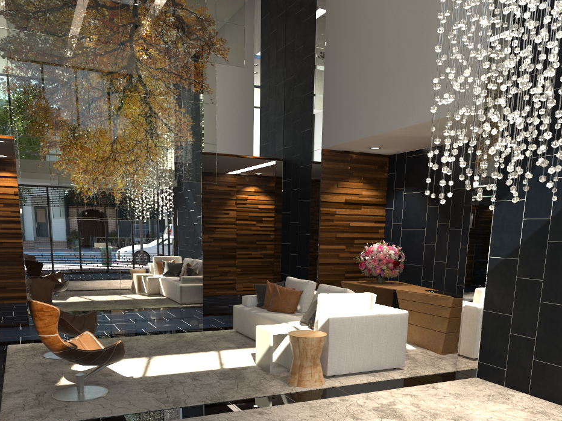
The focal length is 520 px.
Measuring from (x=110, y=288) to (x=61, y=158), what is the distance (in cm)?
219

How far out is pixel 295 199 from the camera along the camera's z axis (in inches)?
370

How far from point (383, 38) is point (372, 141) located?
129cm

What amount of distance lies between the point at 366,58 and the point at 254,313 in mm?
3742

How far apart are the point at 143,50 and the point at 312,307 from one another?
4.41 m

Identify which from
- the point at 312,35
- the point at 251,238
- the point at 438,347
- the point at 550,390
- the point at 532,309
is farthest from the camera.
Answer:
the point at 251,238

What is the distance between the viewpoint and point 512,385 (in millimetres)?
4979

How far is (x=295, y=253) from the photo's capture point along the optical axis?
30.5 ft

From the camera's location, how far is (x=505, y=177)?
17.7ft

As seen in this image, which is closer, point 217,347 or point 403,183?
point 217,347

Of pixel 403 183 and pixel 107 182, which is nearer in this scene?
pixel 107 182

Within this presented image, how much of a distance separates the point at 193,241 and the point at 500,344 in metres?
5.47

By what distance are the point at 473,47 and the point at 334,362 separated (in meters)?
3.02

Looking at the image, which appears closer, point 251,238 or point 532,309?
point 532,309

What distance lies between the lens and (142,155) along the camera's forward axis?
7859mm

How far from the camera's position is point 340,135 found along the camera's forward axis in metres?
8.17

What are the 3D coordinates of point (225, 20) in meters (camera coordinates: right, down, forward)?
(-0.82, -2.68, 8.49)

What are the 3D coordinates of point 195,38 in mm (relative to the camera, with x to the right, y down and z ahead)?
(-1225, -2374, 8275)

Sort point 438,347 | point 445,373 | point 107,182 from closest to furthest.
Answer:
1. point 445,373
2. point 438,347
3. point 107,182

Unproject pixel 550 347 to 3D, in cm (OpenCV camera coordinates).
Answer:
(250, 124, 467)

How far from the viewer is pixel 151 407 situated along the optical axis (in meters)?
4.23

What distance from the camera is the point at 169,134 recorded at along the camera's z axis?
8.04 metres

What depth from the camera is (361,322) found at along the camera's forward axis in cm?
540
